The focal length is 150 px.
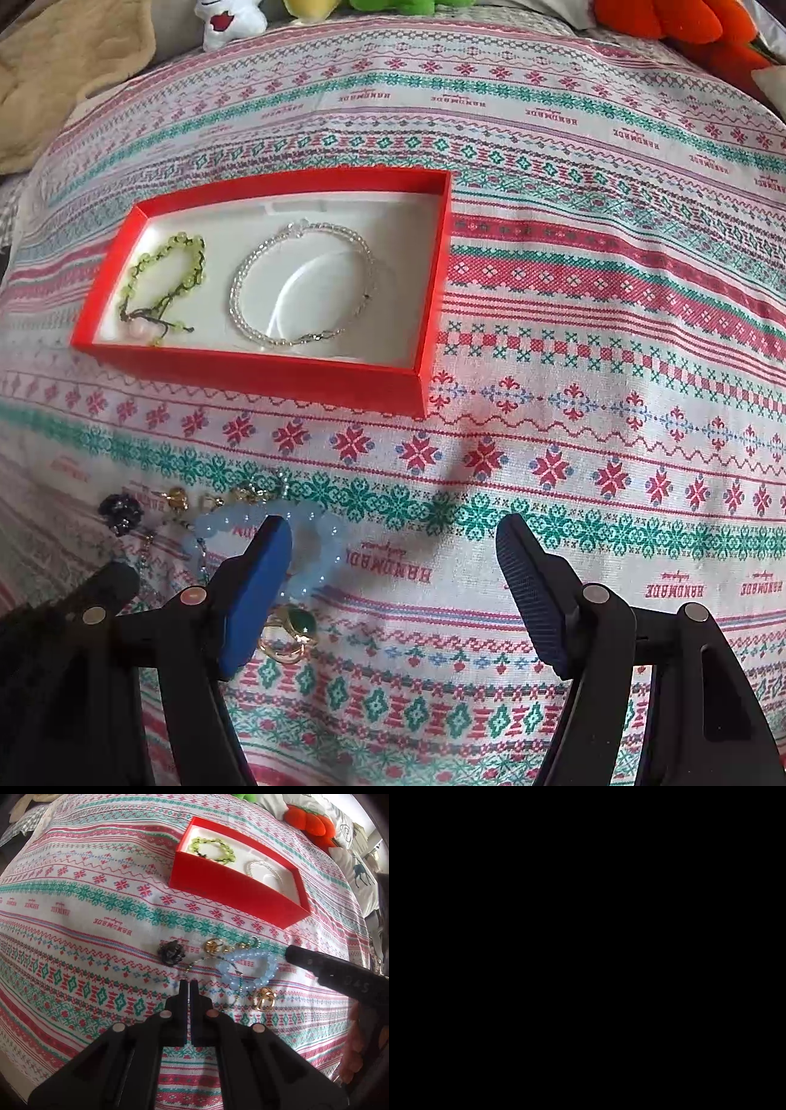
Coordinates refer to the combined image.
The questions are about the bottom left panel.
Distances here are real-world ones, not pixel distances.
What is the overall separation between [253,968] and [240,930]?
46mm

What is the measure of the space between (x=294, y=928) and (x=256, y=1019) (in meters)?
0.16

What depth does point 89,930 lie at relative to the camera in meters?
0.12

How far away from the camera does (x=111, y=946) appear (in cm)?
12.4

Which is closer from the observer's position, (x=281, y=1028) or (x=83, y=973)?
(x=83, y=973)

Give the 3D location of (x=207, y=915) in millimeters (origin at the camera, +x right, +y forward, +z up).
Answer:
(20, 160, 34)

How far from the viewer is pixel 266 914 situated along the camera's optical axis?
0.17 m

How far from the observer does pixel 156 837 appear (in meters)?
0.17

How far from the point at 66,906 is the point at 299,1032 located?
1.042 ft

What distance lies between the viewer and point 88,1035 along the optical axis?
91 mm

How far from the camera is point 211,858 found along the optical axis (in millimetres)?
144

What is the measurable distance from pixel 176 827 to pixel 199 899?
0.456 feet

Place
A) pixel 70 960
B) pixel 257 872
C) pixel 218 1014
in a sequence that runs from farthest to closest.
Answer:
pixel 257 872 → pixel 70 960 → pixel 218 1014

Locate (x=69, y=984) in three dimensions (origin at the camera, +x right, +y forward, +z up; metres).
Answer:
(-0.112, 0.105, -0.035)

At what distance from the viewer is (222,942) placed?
6.17 inches

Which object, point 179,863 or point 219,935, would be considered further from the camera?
point 219,935

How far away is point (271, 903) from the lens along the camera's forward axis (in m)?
0.15
